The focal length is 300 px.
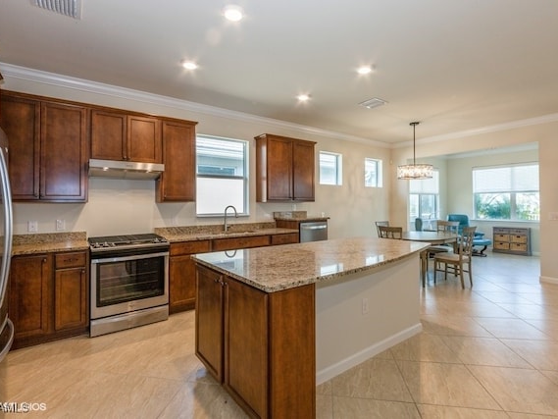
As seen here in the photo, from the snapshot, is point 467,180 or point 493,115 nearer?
point 493,115

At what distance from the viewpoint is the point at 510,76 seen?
135 inches

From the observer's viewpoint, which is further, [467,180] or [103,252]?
[467,180]

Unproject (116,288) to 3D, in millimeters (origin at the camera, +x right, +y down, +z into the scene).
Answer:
(-1733, 836, 3180)

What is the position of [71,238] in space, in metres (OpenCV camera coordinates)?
(-2.39, 0.34, 3.43)

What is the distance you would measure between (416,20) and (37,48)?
133 inches

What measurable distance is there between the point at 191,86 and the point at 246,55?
1066 millimetres

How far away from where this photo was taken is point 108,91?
366cm

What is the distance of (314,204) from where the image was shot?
580 centimetres

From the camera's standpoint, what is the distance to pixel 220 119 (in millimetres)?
4600

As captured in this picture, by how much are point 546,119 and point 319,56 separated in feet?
14.7

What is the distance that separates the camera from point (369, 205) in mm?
6852

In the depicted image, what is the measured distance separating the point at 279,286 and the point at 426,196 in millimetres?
8598

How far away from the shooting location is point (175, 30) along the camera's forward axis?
2537 mm

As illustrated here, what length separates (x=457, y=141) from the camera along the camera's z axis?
240 inches

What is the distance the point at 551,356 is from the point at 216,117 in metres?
4.67

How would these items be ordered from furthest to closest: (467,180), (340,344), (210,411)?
(467,180) → (340,344) → (210,411)

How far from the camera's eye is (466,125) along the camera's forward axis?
217 inches

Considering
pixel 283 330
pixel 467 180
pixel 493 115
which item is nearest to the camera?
pixel 283 330

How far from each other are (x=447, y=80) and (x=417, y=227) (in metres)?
3.96

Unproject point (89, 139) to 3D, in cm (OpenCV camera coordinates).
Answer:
(-209, -77, 330)

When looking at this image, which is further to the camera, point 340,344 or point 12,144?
point 12,144

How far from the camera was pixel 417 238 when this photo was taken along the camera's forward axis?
15.8ft
